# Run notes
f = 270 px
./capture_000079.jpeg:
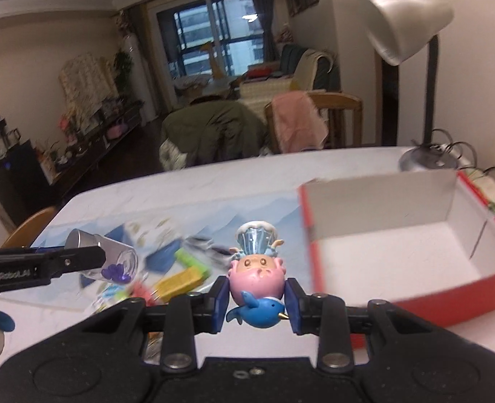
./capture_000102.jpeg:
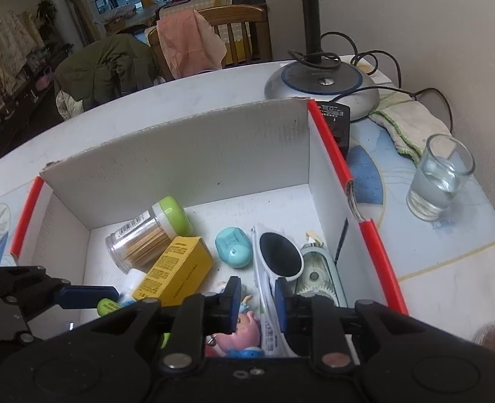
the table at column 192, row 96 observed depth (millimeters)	448
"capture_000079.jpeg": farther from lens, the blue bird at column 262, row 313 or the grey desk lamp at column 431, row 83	grey desk lamp
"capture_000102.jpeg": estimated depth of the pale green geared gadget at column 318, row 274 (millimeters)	212
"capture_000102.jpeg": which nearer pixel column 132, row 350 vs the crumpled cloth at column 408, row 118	pixel column 132, row 350
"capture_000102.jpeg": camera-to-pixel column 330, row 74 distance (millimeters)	371
